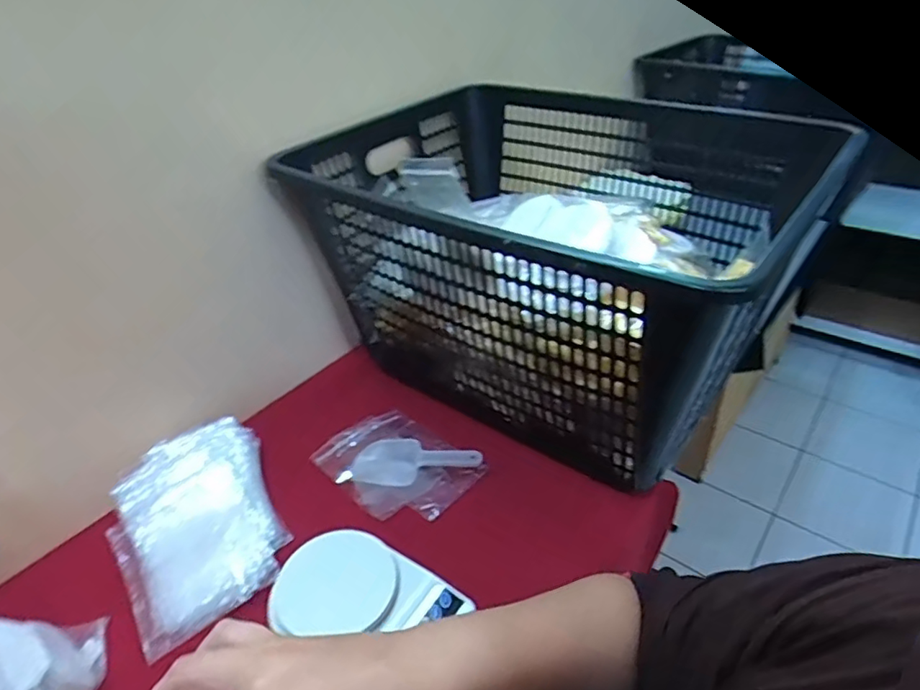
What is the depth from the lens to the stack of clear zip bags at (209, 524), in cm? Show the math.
Opposite edges: (161, 443), (221, 618)
True size across the line of sight ≈ 20.1 cm
Apparent size = √((221 − 161)² + (618 − 443)²) = 185 px
Focal length ≈ 580 px
Depth = focal length × true size / apparent size = 580 × 20.1 / 185 = 63.0 cm
